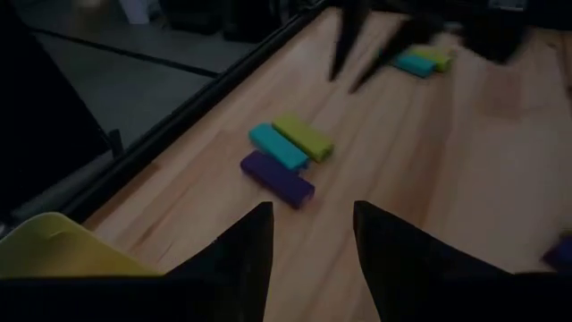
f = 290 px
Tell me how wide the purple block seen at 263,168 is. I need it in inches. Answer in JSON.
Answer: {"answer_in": 1.0}
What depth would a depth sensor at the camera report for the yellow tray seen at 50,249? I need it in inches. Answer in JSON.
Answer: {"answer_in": 8.3}
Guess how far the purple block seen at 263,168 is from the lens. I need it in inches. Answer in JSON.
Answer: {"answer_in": 10.9}
